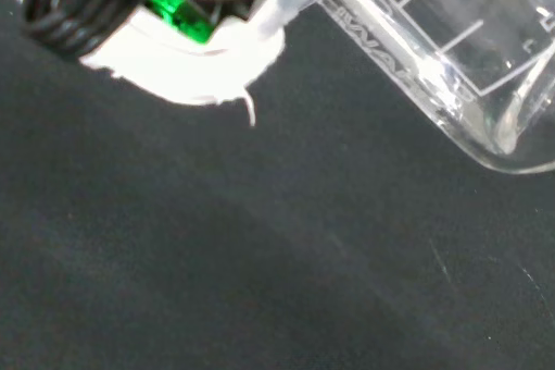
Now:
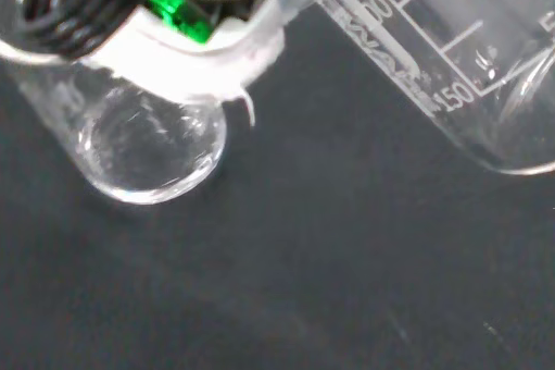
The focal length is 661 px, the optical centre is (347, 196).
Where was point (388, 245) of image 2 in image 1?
[438, 170]
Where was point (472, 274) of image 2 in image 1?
[518, 216]
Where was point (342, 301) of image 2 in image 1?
[386, 226]
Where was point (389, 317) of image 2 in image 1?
[433, 249]
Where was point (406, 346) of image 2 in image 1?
[447, 283]
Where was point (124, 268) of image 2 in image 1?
[138, 146]
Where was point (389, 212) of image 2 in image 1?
[442, 133]
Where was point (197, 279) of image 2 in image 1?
[227, 174]
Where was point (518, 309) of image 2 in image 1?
out of view
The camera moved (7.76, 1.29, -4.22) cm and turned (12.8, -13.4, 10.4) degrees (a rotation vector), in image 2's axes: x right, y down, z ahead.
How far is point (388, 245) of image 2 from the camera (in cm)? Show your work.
In image 1: (438, 170)
Lens distortion: small
Corrected for the turn = (438, 170) rotated by (-12.8, 13.4, -10.4) degrees = (613, 290)
Parallax in x = 613 − 388 = 225 px
Pixels from centre = 613 − 347 = 266 px
Depth = (focal length × move right − pixels from centre × move ahead) ÷ parallax = (661 × 7.76 − 266 × (-4.22)) ÷ 225 = (5129.36 − (-1122.52)) ÷ 225 = 6251.88 ÷ 225 = 27.8 cm
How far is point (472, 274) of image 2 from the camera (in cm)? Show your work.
In image 1: (518, 216)
Lens distortion: small
Corrected for the turn = (518, 216) rotated by (-12.8, 13.4, -10.4) degrees = (720, 325)
Parallax in x = 720 − 472 = 248 px
Pixels from centre = 720 − 347 = 373 px
Depth = (focal length × move right − pixels from centre × move ahead) ÷ parallax = (661 × 7.76 − 373 × (-4.22)) ÷ 248 = (5129.36 − (-1574.06)) ÷ 248 = 6703.42 ÷ 248 = 27.0 cm
